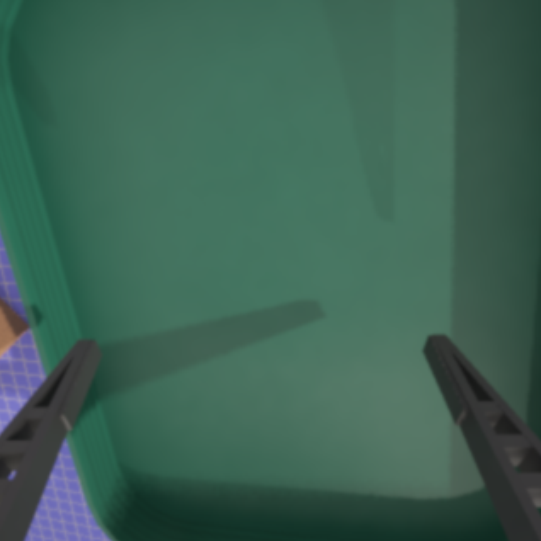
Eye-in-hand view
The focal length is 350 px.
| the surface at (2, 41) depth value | 12 cm |
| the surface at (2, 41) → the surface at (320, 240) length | 15 cm |
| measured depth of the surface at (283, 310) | 16 cm |
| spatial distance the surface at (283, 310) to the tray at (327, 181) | 6 cm |
